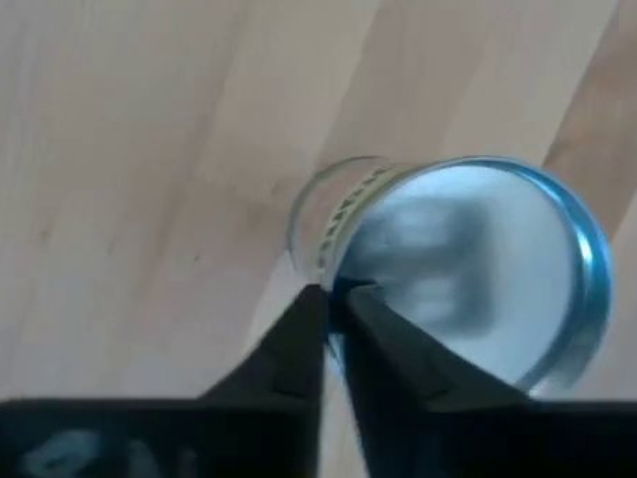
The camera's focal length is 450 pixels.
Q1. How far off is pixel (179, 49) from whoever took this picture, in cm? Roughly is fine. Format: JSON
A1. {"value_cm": 17}

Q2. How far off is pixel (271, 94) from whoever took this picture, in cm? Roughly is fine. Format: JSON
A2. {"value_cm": 17}

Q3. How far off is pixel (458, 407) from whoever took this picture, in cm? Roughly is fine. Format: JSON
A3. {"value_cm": 6}

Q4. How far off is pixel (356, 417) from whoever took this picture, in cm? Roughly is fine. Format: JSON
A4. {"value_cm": 9}

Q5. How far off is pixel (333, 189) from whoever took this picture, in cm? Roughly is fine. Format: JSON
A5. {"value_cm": 17}

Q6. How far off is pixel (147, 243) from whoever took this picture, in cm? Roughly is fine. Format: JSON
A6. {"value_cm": 18}

